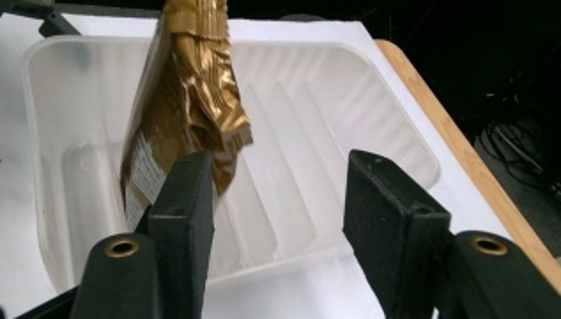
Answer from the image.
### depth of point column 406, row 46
Point column 406, row 46 has a depth from the camera of 143.6cm.

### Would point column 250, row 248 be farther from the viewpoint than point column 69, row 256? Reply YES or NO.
YES.

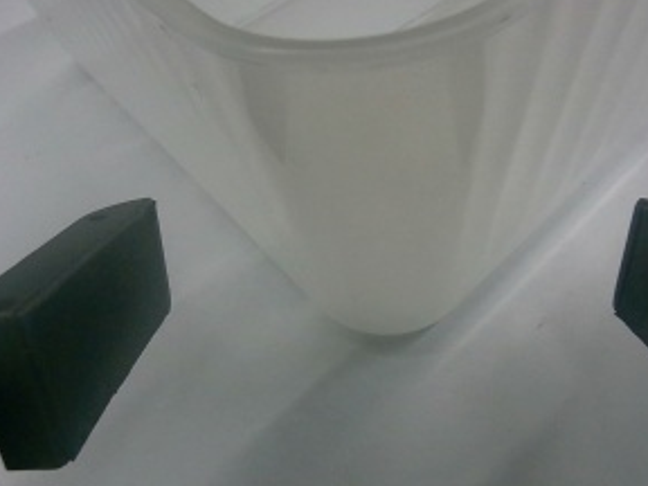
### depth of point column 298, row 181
Point column 298, row 181 has a depth from the camera of 7.0cm.

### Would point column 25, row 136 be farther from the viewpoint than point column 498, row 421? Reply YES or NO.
YES.

